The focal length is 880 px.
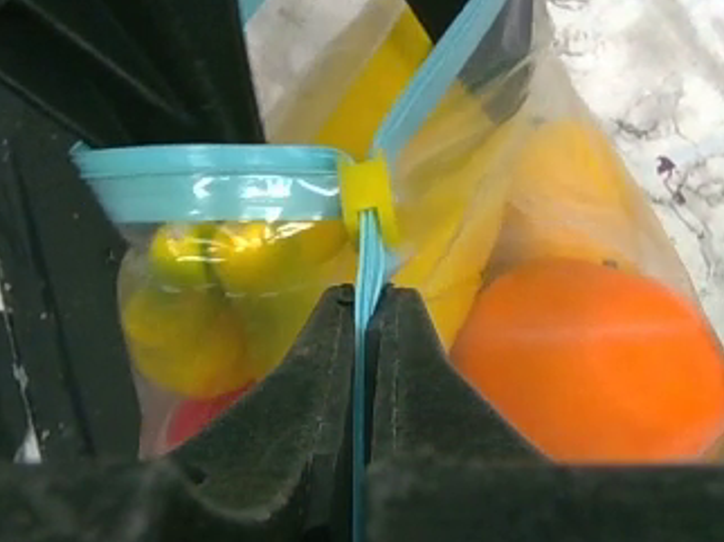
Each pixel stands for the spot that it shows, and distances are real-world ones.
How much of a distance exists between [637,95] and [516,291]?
25.1cm

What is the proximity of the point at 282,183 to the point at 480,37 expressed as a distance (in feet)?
0.20

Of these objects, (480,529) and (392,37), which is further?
(392,37)

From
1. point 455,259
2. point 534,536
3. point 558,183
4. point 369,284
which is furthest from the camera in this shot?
point 558,183

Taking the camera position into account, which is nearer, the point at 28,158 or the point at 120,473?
the point at 120,473

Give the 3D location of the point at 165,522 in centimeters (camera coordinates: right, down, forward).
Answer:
(-0.8, 1.1, 3.9)

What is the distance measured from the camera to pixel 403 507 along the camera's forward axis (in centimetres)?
3.3

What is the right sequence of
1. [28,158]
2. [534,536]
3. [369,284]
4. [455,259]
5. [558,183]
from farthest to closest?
1. [28,158]
2. [558,183]
3. [455,259]
4. [369,284]
5. [534,536]

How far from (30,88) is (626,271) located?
0.451ft

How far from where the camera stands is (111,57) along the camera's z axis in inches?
6.07

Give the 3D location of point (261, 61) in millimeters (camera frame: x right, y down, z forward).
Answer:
(-50, -105, 437)

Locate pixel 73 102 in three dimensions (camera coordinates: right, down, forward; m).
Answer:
(-0.055, -0.032, 0.170)

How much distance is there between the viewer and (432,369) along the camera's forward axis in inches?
4.04

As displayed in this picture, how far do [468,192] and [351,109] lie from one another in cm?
4.3

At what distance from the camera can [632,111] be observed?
409 millimetres

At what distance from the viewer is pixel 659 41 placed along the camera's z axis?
0.42 m

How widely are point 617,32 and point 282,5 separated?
0.17 m

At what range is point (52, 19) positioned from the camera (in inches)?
5.97

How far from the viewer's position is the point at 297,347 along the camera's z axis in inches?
4.45

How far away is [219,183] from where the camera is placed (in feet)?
0.48

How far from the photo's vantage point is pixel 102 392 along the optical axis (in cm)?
39.2

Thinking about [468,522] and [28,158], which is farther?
[28,158]

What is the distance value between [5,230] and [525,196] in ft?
0.95
